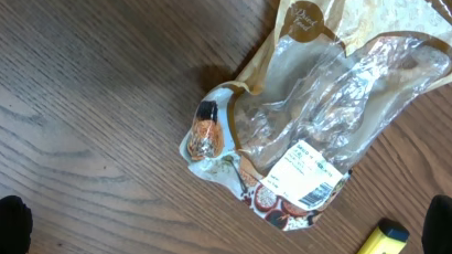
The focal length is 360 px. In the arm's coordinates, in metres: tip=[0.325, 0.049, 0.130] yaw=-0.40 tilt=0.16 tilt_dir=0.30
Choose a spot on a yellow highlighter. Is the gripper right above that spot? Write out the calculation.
Yellow highlighter: at (384, 245)
Where the gripper would land: (191, 67)
Error right in the picture ≈ 0.149 m
Error up in the picture ≈ -0.147 m
Picture right, in the arm's axes = (cos(yaw), sin(yaw)) = (cos(-0.40), sin(-0.40)) = (0.921, -0.389)
Picture up, in the arm's axes = (-sin(yaw), cos(yaw)) = (0.389, 0.921)
Move = error right × picture right + error up × picture up = 0.149 × (0.921, -0.389) + (-0.147) × (0.389, 0.921) = (0.080, -0.193) m
New position = tip + move = (0.325, 0.049) + (0.080, -0.193) = (0.405, -0.144) m
Distance to move = √(0.080² + (-0.193)²) = 0.209 m
Lined up (within 0.02 m)? 0.209 ≥ 0.02, so no
